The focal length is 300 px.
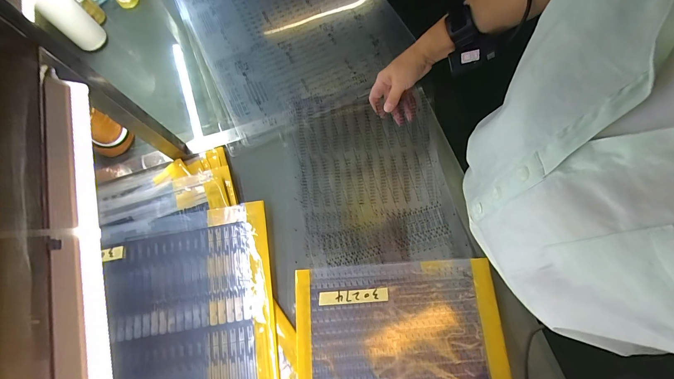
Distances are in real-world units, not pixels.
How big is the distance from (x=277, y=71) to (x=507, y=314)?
621 millimetres

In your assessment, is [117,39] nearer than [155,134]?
No

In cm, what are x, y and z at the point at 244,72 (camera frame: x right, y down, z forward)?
(-20.2, -25.5, 64.8)

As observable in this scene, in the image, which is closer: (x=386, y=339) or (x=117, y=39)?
(x=386, y=339)

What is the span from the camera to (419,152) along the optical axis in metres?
0.563

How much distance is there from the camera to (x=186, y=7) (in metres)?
0.689

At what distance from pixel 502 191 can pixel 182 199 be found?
0.518 metres

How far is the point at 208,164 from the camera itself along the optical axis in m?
0.569

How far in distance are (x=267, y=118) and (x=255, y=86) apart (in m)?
0.083

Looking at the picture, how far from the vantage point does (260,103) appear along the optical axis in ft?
2.046

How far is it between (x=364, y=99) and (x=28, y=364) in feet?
1.919

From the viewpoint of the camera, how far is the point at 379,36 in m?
0.664

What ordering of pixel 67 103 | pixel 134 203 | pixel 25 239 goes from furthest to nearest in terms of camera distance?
pixel 134 203
pixel 67 103
pixel 25 239

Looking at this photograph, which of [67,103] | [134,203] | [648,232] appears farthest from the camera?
[134,203]

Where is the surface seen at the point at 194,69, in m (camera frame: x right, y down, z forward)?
(-0.312, -0.263, 0.648)

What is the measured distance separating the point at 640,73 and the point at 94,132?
71.1 centimetres

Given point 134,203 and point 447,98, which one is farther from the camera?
point 447,98

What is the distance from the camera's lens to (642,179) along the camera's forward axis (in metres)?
0.183

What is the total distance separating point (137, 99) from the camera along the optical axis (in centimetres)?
79.5

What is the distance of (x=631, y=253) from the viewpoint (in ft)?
0.610

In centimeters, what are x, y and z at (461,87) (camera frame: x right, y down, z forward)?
(27.4, -22.4, 65.0)

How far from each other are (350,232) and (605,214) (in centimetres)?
37.8

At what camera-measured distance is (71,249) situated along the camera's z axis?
25.9 centimetres
